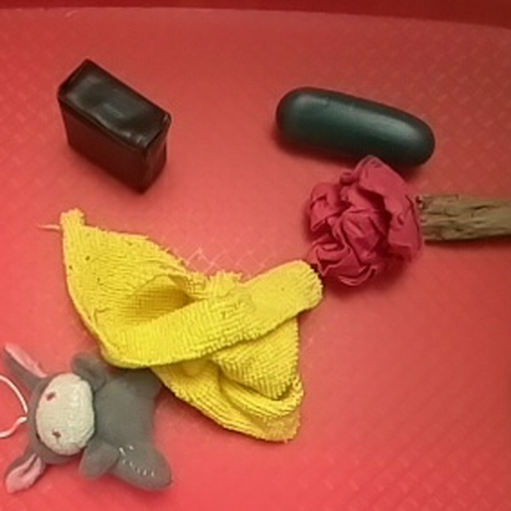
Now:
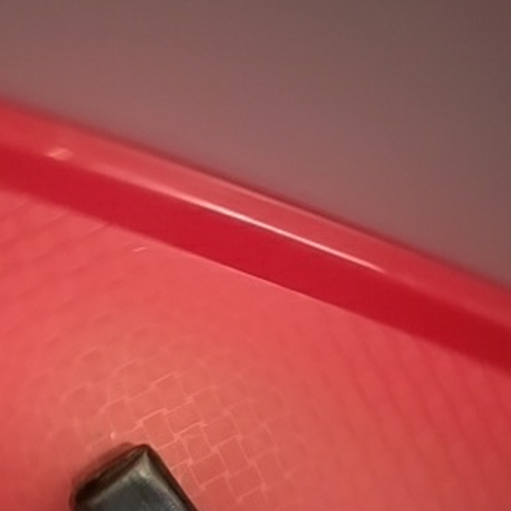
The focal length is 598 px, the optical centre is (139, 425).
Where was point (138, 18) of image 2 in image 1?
out of view
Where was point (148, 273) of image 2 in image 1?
[77, 25]
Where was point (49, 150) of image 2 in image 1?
out of view
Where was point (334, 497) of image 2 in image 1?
[225, 110]
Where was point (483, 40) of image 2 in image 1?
out of view
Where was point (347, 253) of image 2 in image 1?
out of view
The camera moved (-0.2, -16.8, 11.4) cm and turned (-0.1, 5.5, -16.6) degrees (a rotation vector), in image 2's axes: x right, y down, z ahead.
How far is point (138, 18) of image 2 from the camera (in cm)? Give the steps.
Same point in image 1: out of view, so can't triangulate
Depth ≈ 19.1 cm
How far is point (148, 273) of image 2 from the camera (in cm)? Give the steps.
Same point in image 1: (77, 25)
Lens distortion: too large to triangulate
Depth ≈ 18.7 cm
